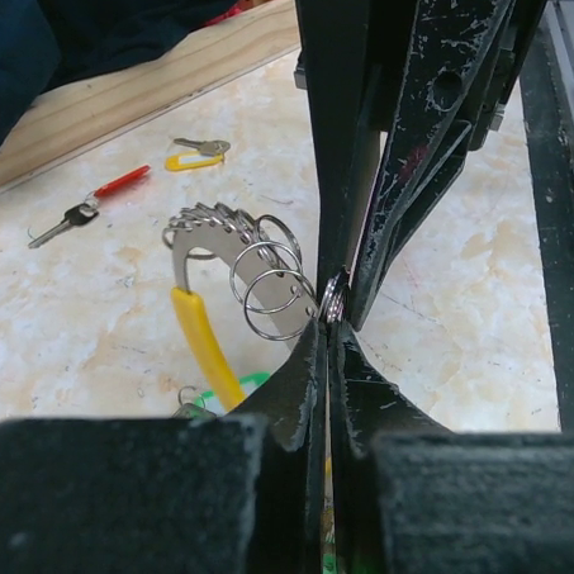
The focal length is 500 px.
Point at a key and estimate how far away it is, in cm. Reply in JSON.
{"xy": [82, 213], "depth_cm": 37.1}
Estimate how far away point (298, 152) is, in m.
0.418
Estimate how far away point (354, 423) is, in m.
0.076
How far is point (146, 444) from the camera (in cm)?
3.3
